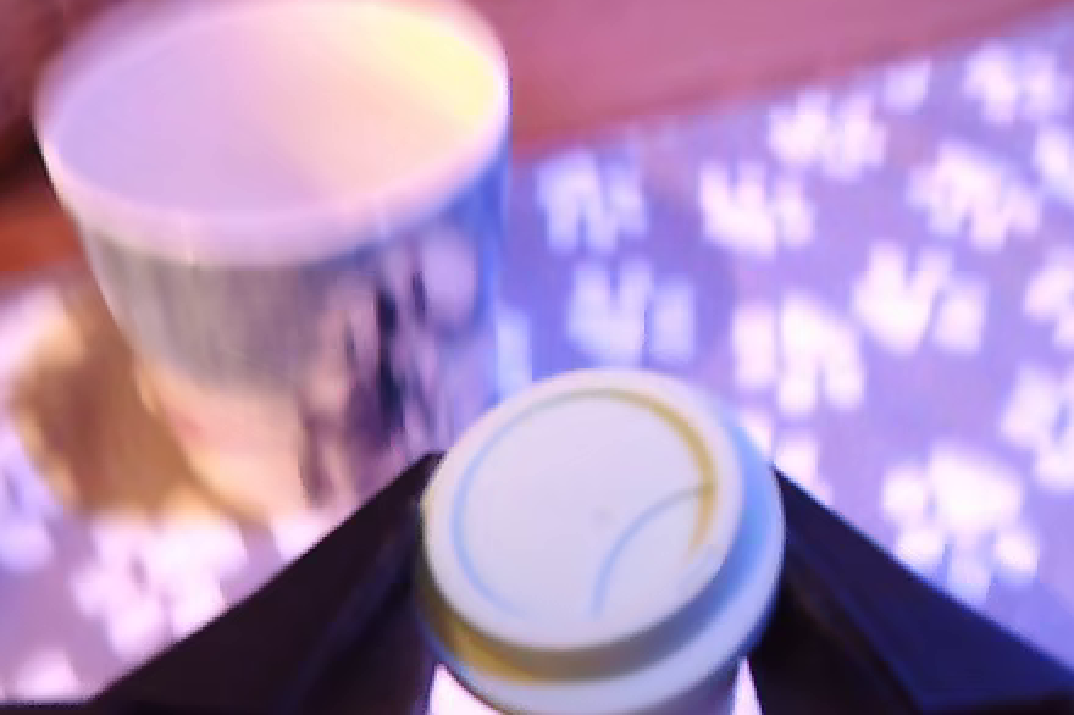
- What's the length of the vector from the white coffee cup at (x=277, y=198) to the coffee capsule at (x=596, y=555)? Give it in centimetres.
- approximately 17 centimetres
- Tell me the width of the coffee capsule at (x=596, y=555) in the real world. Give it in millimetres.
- approximately 33 millimetres
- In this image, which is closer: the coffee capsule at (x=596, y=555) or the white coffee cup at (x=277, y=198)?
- the coffee capsule
